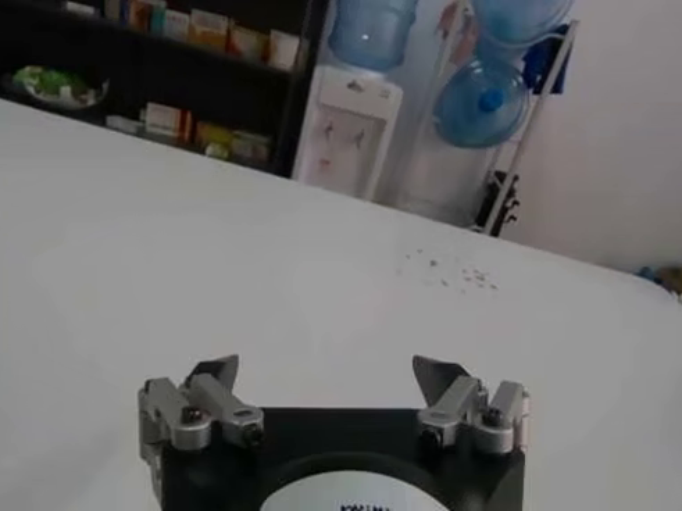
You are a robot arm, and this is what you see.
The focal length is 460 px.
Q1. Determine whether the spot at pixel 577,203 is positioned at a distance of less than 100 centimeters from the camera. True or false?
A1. false

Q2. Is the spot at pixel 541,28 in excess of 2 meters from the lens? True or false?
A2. false

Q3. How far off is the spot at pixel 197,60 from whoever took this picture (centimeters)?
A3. 179.1 centimeters

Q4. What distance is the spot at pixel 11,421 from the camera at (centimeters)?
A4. 21.6 centimeters

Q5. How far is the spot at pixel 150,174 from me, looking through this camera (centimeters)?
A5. 54.6 centimeters

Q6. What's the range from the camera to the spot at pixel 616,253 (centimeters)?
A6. 202.5 centimeters

